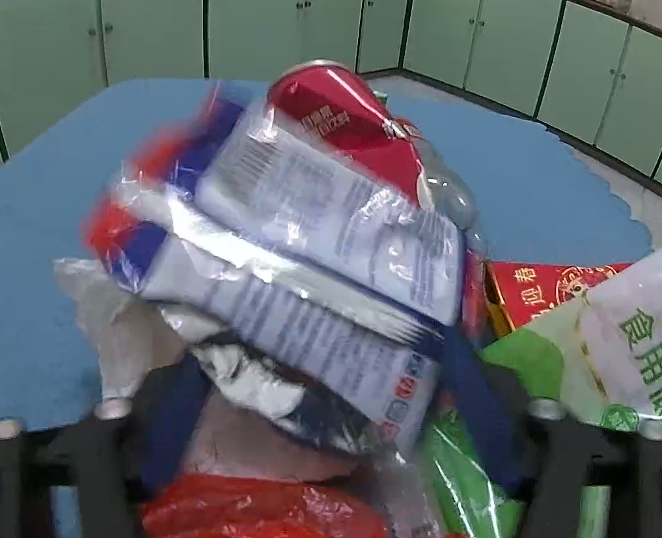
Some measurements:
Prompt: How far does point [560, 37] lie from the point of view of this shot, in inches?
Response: about 59.1 in

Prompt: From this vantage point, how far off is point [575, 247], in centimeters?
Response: about 23.9 cm

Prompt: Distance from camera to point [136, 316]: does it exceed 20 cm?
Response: no

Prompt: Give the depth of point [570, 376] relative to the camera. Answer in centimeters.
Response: about 11.8 cm

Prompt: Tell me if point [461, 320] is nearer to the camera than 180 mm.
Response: yes

